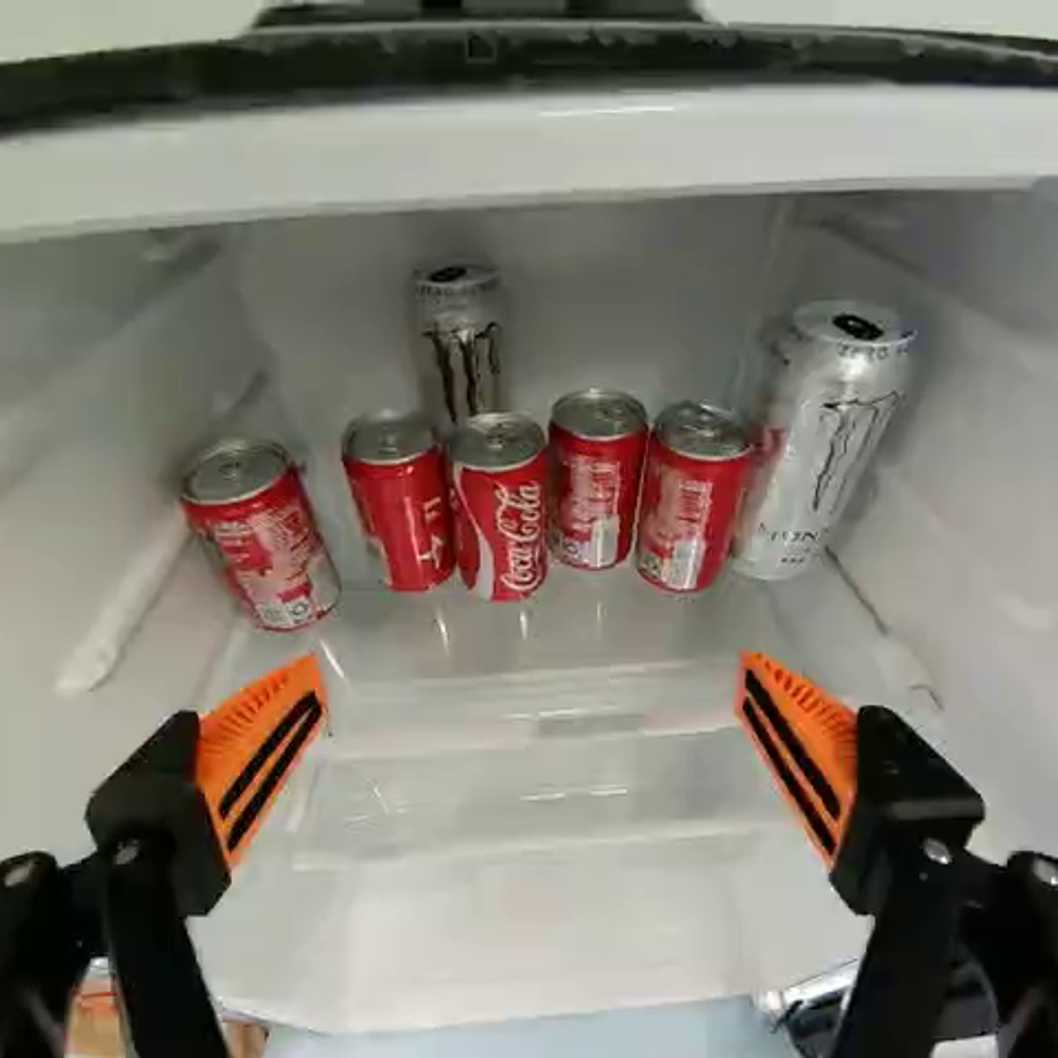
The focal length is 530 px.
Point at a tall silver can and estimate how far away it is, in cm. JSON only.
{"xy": [840, 353], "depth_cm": 24.2}
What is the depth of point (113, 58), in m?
0.094
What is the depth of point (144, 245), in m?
0.260
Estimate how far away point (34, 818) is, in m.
0.187
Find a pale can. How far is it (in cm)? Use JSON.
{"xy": [243, 490], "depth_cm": 26.0}
